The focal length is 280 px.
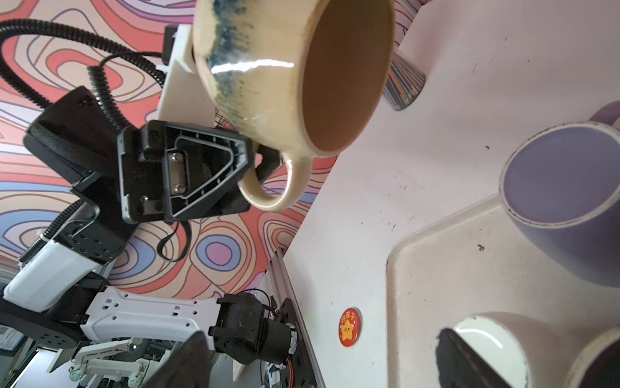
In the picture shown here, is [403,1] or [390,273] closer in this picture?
[390,273]

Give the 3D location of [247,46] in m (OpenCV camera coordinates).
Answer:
(-0.027, -0.061, 0.123)

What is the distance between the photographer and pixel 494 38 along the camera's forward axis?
16.19 inches

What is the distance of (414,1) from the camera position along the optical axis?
702 millimetres

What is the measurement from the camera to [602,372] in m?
0.114

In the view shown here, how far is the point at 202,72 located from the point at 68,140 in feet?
0.538

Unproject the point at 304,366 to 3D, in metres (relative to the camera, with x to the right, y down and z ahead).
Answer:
(-0.008, 0.258, 0.460)

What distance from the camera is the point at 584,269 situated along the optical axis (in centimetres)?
19.1

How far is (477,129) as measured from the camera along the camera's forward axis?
367 mm

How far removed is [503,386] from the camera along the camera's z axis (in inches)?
2.64

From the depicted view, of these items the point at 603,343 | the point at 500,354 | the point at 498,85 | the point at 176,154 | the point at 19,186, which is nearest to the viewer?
the point at 603,343

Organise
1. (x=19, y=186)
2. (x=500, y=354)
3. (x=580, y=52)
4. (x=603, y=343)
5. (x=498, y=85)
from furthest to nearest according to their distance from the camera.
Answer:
1. (x=19, y=186)
2. (x=498, y=85)
3. (x=580, y=52)
4. (x=500, y=354)
5. (x=603, y=343)

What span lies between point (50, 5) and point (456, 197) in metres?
0.805

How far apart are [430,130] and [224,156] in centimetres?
36.5

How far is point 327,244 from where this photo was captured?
1.913ft

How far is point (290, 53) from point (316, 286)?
491mm

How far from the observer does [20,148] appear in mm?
605

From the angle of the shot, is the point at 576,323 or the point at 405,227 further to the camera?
the point at 405,227

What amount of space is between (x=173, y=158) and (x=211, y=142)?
0.034 m

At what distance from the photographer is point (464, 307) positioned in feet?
0.935

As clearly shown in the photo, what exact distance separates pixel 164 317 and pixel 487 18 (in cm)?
68.7

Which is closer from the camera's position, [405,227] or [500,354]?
[500,354]

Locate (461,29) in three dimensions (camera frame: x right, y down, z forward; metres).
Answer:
(0.277, -0.281, 0.495)
